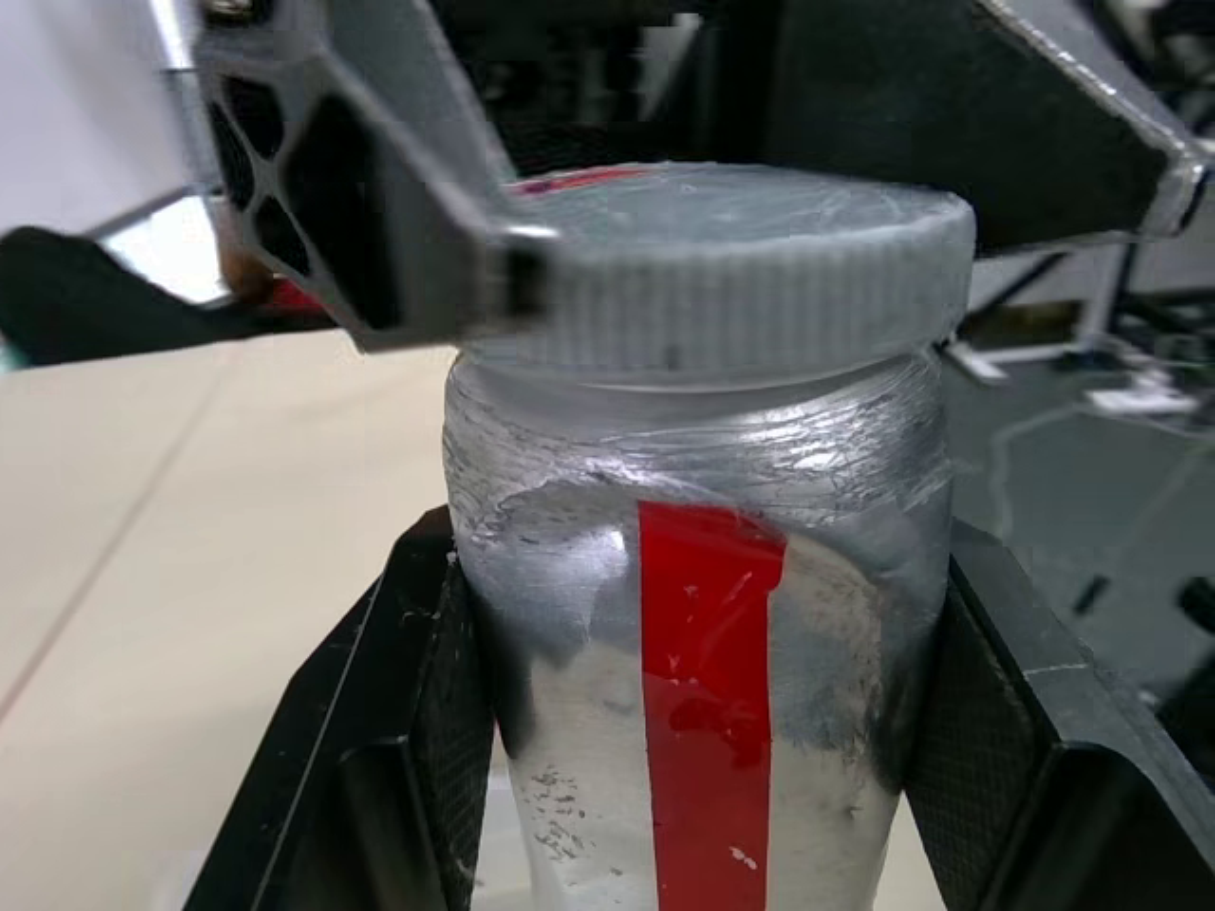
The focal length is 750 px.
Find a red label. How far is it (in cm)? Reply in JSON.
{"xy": [712, 703], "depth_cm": 6.5}
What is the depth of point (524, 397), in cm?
6.1
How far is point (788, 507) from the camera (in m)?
0.058
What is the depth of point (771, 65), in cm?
7.9
